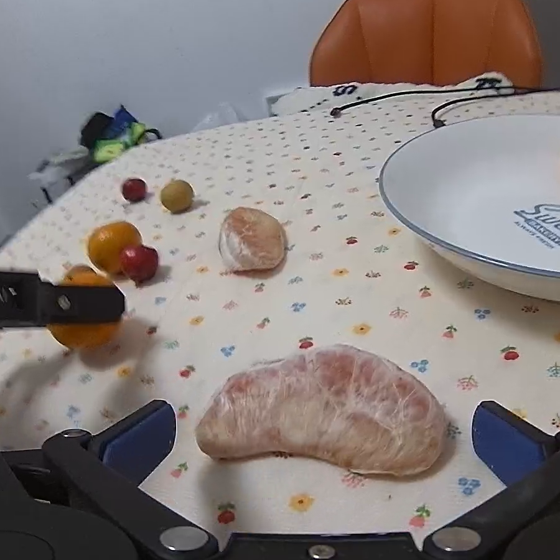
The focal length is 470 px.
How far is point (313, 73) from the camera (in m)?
0.869
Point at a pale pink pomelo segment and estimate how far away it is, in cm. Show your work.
Location: (324, 410)
Opposite edges: (319, 459), (331, 346)
Size in the image = √((331 - 319)² + (459 - 346)²) = 114 px
True size ≈ 4.0 cm
Distance = focal length × true size / size in the image = 470 × 4.0 / 114 = 16.5 cm
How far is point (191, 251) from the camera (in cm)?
29.9
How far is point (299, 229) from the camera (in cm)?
29.2
